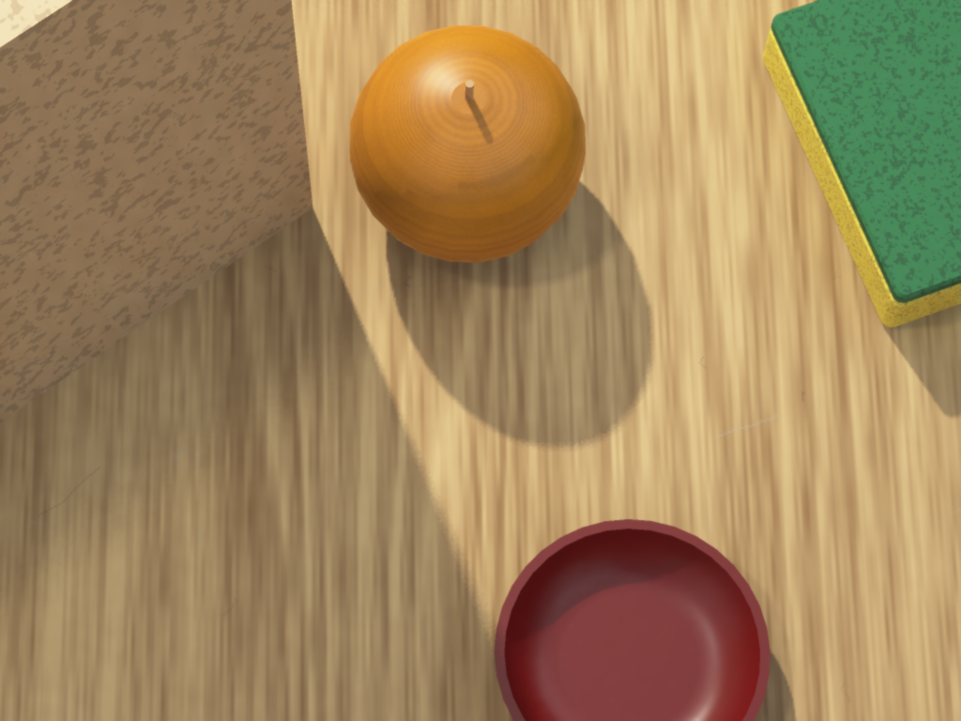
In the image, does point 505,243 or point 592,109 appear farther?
point 592,109

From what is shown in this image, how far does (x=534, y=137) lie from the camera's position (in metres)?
0.814

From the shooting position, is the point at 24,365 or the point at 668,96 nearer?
the point at 24,365

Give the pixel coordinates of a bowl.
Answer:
(632, 631)

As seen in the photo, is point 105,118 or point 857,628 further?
point 857,628

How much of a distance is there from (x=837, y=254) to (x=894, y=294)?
38mm

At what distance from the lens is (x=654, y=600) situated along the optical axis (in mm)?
827

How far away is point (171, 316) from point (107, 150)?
5.20 inches

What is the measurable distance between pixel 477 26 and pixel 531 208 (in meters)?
0.061

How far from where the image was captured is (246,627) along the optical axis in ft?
2.711

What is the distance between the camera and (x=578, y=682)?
0.818 metres

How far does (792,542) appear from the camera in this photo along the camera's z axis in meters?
0.839

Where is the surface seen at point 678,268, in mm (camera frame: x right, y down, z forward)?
(64, -30, 868)

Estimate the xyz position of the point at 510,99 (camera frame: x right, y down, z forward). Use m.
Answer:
(0.009, -0.079, 0.813)

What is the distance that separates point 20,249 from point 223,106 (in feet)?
0.230

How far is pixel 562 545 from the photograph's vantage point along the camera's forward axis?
0.820 m

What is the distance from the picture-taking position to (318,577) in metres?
0.832

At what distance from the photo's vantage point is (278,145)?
81.1cm
